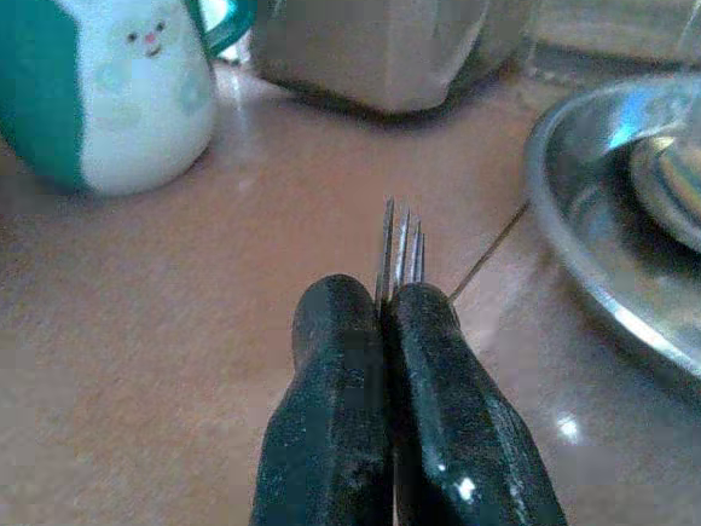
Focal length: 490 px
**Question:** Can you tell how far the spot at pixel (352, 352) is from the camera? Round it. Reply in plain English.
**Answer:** Seen from the camera, the spot at pixel (352, 352) lies at a depth of 7 centimeters.

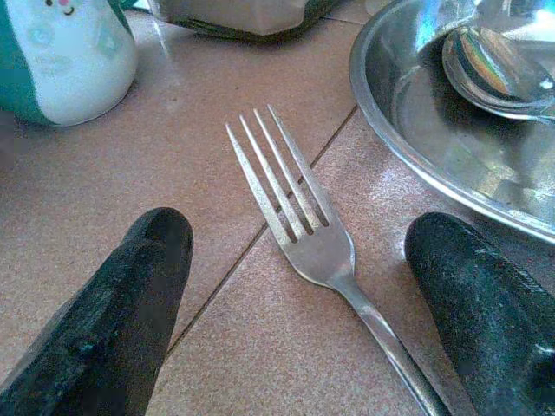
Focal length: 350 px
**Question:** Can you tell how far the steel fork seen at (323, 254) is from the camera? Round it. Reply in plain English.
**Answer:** Seen from the camera, the steel fork seen at (323, 254) lies at a depth of 11 centimeters.

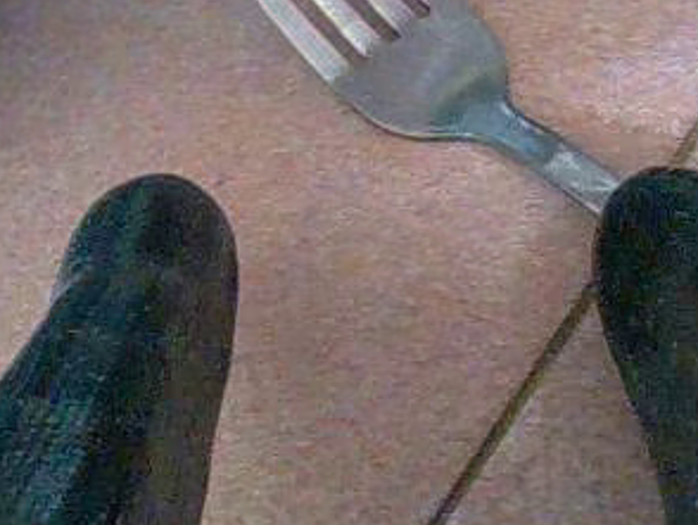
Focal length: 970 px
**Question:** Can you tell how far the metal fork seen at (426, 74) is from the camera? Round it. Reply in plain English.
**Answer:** Seen from the camera, the metal fork seen at (426, 74) lies at a depth of 13 centimeters.

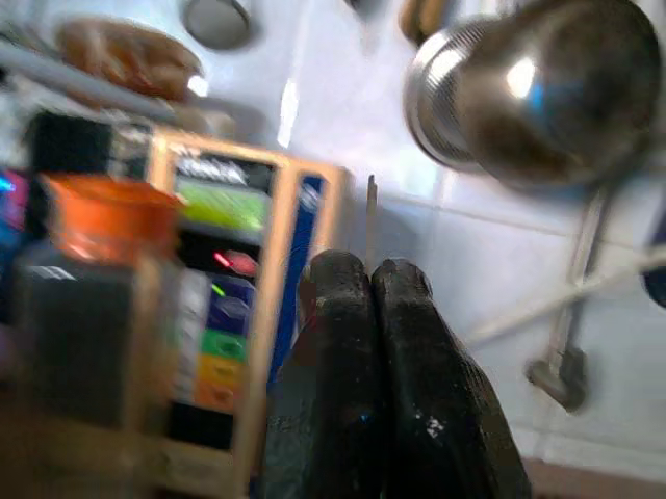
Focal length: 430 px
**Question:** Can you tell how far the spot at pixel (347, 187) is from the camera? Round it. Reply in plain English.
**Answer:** Seen from the camera, the spot at pixel (347, 187) lies at a depth of 31 centimeters.

